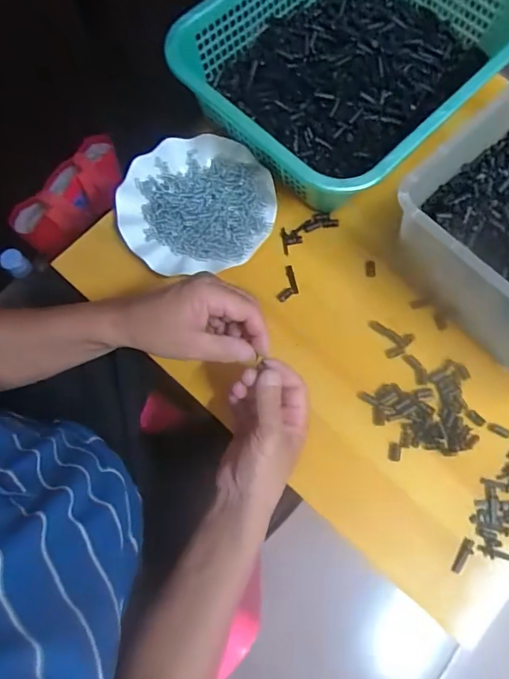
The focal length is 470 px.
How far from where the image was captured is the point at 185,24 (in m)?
0.529

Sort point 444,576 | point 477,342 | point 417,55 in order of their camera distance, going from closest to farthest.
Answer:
1. point 444,576
2. point 477,342
3. point 417,55

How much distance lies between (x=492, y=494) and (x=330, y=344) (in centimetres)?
22.4

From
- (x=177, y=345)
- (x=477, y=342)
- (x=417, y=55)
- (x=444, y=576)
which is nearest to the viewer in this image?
(x=177, y=345)

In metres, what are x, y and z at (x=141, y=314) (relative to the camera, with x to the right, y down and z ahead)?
(-0.095, -0.021, 0.398)

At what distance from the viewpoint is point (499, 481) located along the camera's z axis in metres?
0.483

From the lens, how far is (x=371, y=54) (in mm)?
573

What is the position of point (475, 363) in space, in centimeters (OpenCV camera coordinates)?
(24.3, 2.7, 51.7)

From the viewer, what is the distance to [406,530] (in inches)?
18.77

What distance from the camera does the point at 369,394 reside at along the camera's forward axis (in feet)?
1.667

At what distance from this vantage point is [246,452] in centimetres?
40.1

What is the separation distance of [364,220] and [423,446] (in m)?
0.265

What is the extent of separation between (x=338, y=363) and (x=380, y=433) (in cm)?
8.7

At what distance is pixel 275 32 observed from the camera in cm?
60.0

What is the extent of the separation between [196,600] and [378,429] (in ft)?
0.796

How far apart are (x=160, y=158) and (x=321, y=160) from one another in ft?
0.634

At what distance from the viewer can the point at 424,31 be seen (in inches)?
24.94

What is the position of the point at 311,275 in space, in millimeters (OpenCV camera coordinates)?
(66, -74, 549)

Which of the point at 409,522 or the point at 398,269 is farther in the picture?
the point at 398,269

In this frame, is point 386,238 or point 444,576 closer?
point 444,576

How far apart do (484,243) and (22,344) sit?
47.6cm

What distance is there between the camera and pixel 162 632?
0.382 m

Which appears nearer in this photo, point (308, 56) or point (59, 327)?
point (59, 327)
